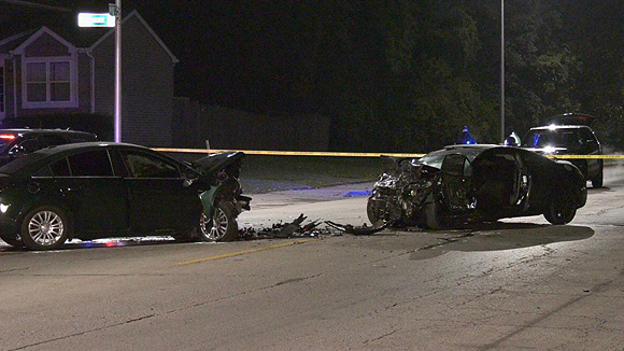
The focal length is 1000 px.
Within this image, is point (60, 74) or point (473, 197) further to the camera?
point (60, 74)

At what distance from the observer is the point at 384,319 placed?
28.8 feet

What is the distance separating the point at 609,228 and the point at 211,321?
944 centimetres

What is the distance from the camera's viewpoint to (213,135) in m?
44.7

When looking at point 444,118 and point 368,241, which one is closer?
point 368,241

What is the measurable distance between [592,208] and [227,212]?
8.91m

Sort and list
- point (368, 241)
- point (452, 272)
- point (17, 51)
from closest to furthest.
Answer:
1. point (452, 272)
2. point (368, 241)
3. point (17, 51)

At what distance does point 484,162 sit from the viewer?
16.0 metres

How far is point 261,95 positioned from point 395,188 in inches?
1275

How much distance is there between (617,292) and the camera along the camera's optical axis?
10128mm

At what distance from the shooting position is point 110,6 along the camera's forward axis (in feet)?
75.0

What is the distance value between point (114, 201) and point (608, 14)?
48.9 metres

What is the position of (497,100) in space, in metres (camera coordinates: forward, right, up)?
(51.36, 9.52, 3.84)

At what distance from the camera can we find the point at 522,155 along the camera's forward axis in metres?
16.3

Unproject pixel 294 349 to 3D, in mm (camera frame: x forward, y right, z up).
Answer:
(7645, -136, -1333)

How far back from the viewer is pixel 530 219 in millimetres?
17980

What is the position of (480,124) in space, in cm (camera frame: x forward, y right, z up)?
(4886, 822, 250)

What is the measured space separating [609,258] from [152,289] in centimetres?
586

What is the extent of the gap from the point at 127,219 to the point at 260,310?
514cm

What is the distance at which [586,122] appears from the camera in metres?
30.5

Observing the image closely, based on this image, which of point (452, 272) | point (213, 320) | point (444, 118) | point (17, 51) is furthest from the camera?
point (444, 118)

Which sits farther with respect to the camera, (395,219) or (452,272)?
(395,219)

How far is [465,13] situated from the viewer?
48720 mm
